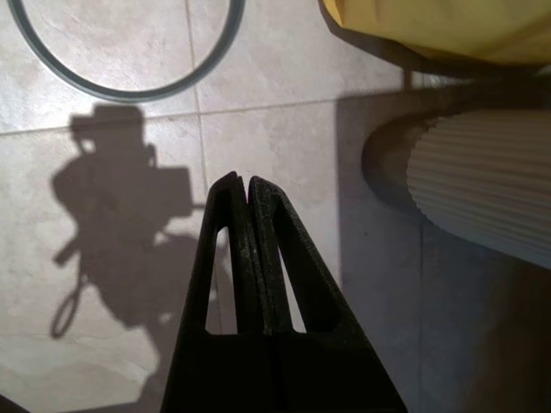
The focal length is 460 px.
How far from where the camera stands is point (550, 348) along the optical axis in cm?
82.6

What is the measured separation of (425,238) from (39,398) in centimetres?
55.9

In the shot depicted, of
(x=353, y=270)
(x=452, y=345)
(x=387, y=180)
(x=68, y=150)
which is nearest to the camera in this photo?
(x=68, y=150)

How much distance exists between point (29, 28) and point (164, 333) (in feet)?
1.269

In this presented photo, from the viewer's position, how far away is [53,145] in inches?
18.97

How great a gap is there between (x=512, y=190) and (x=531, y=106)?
0.351 metres

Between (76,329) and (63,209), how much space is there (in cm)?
14.9

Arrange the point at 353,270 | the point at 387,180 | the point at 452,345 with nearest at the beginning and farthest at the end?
1. the point at 387,180
2. the point at 353,270
3. the point at 452,345

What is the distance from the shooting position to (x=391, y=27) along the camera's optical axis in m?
0.494

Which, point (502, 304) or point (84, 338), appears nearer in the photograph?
point (84, 338)

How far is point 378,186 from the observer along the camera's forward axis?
0.615 meters

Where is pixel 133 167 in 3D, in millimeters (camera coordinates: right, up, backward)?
(-166, 45, -519)

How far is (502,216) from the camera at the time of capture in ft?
1.431

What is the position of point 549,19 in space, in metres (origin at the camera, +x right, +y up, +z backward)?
(0.217, 0.150, -0.399)

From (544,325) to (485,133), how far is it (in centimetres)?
49.1

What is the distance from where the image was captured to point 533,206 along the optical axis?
404mm

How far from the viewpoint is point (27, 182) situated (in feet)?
1.569

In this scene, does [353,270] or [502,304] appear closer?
[353,270]

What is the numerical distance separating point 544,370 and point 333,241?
0.475m

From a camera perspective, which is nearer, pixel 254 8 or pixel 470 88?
pixel 254 8

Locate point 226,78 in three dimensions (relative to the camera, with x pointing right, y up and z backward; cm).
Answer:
(-5.9, 15.1, -54.0)

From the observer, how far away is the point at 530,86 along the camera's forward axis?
69.7cm

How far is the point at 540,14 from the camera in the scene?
0.398m
